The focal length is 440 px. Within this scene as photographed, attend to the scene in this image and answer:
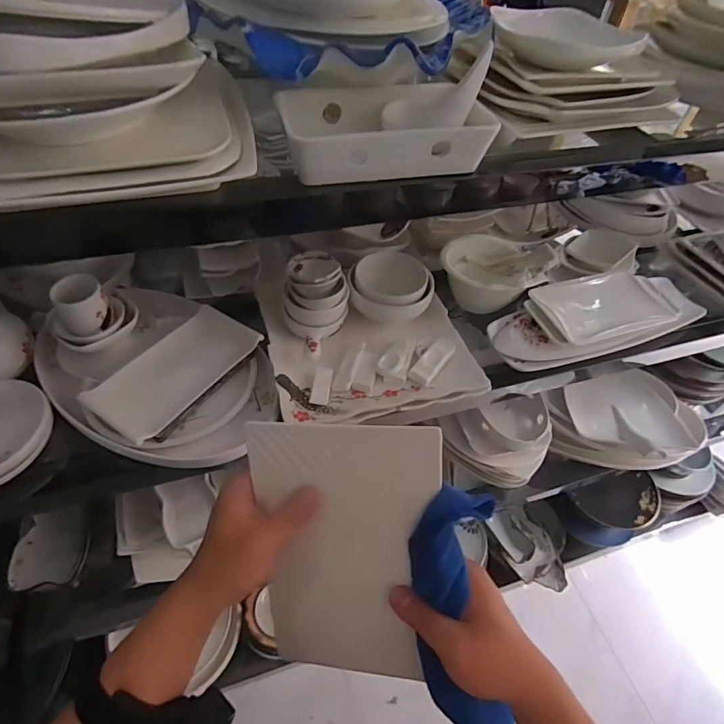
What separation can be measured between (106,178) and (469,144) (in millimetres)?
388

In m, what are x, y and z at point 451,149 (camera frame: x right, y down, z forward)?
(0.103, -0.245, 0.504)

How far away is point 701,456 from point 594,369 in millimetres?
712

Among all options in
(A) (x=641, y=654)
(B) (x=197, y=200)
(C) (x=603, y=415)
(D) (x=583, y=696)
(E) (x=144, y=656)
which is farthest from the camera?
(A) (x=641, y=654)

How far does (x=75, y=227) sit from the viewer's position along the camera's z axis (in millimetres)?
1396

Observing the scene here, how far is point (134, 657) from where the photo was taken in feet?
1.021

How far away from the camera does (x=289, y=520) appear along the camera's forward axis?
0.337m

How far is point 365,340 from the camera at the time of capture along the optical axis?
75.4 centimetres

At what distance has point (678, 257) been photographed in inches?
39.72

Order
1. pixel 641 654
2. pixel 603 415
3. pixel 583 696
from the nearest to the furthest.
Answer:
pixel 603 415
pixel 583 696
pixel 641 654

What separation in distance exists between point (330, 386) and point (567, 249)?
67.3 cm

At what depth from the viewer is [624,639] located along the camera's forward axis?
1.495 meters

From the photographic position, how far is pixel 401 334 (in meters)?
0.755

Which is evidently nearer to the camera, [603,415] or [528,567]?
[603,415]

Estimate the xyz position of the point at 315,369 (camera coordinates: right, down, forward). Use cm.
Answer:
(-7.7, 1.2, 72.3)

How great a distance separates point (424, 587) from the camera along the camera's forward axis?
33.6 cm

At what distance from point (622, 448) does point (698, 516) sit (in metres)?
0.975

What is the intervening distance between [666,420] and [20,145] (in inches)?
50.23

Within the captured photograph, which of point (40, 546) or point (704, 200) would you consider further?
point (704, 200)

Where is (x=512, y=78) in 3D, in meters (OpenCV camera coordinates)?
(0.207, -0.391, 0.602)

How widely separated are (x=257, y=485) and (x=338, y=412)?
310 mm

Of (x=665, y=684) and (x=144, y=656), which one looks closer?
(x=144, y=656)

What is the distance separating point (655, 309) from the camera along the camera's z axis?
0.885m
